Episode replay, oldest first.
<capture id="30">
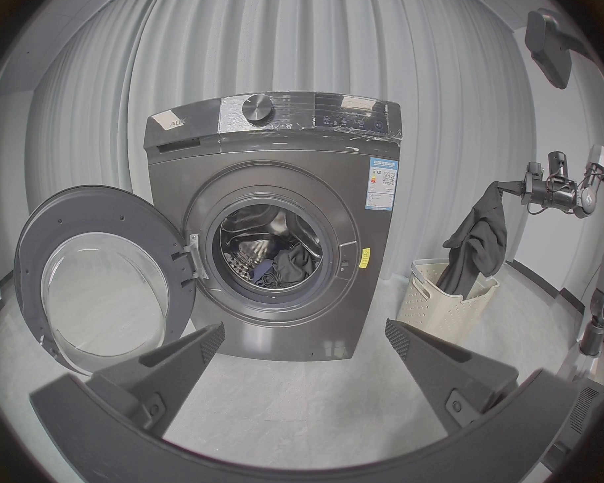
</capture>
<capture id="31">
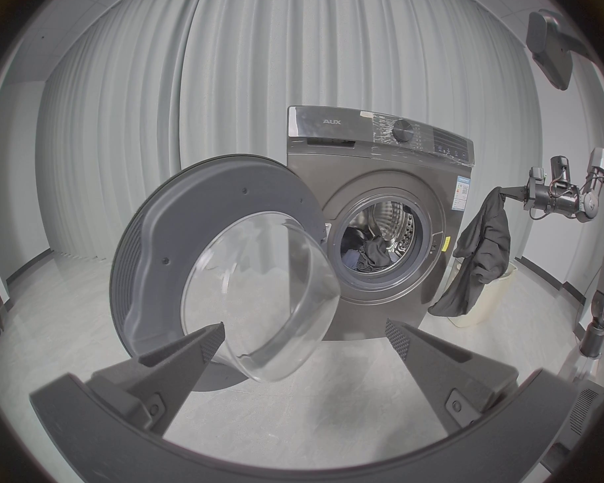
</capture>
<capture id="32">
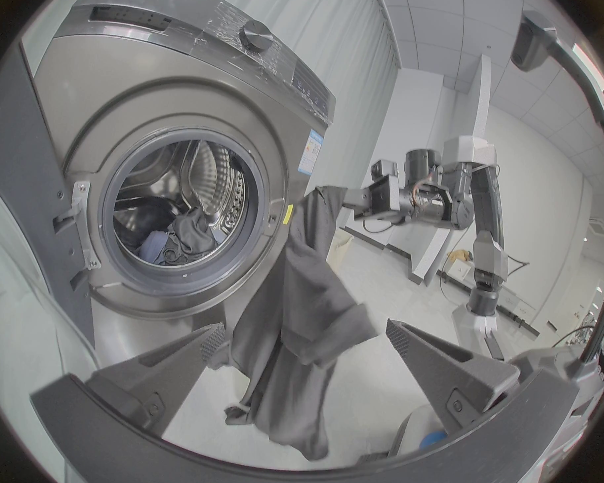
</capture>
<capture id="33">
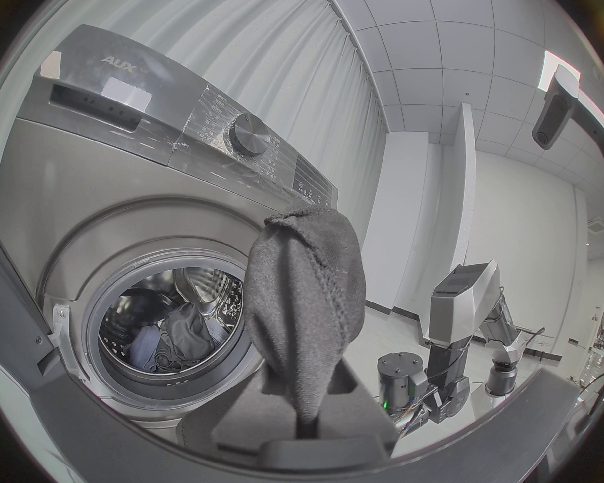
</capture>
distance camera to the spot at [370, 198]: 227.3 cm.
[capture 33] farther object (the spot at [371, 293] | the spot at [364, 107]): The spot at [371, 293].
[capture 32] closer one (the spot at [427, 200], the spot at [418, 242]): The spot at [427, 200].
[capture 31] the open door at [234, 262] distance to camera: 21.0 cm.
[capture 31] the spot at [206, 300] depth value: 18.9 cm.
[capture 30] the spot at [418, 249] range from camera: 101.2 cm.
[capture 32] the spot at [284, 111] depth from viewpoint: 29.3 cm.
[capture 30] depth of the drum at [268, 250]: 73.3 cm.
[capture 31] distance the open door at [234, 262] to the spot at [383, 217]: 76.6 cm.
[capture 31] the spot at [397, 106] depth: 74.5 cm.
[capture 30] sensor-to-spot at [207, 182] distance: 33.9 cm.
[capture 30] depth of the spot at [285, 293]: 52.5 cm.
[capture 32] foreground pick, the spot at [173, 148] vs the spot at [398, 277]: The spot at [173, 148].
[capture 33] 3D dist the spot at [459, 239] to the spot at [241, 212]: 202.3 cm.
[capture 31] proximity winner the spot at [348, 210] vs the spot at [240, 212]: The spot at [240, 212].
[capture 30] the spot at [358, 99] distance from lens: 27.0 cm.
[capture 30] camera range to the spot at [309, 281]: 50.6 cm.
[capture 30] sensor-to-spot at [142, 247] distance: 27.8 cm.
